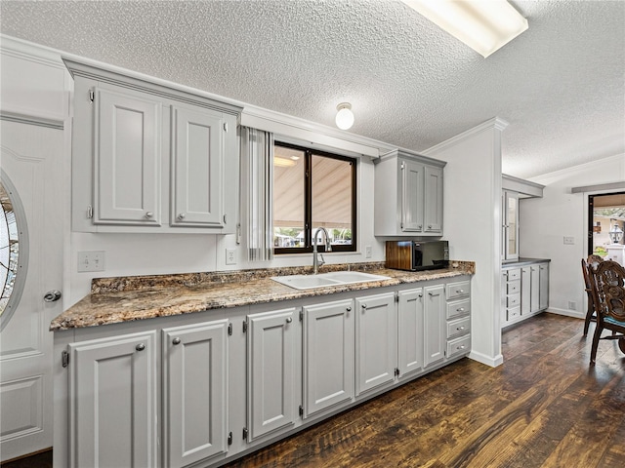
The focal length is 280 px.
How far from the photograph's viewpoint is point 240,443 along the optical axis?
154 centimetres

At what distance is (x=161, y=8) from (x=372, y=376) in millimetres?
2587

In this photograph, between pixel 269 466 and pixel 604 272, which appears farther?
pixel 604 272

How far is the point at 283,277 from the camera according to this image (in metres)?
2.33

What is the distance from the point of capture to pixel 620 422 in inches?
74.3

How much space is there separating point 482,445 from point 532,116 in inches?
113

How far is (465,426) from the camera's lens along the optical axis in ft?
6.07

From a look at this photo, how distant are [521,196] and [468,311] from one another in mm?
3158

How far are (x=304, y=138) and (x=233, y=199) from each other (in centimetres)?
99

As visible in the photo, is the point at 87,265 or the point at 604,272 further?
the point at 604,272

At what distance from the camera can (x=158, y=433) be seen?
52.1 inches

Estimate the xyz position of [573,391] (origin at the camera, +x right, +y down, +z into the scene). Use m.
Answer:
(2.15, 1.30, 2.27)

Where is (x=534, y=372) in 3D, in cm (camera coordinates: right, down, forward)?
(209, 131, 259)

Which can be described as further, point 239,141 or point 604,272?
point 604,272

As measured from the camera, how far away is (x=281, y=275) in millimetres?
2354

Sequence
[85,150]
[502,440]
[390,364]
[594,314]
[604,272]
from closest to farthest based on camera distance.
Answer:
[85,150], [502,440], [390,364], [604,272], [594,314]

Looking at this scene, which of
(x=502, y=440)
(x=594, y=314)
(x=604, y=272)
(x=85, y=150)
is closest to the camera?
(x=85, y=150)

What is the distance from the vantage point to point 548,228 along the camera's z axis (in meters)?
4.75

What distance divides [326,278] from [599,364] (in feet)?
9.47

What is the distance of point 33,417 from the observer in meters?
1.56

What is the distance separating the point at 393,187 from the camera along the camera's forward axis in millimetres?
2805

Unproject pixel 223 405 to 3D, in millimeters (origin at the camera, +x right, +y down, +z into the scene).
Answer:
(-473, 908, 1458)

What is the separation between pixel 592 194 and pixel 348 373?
5011 millimetres
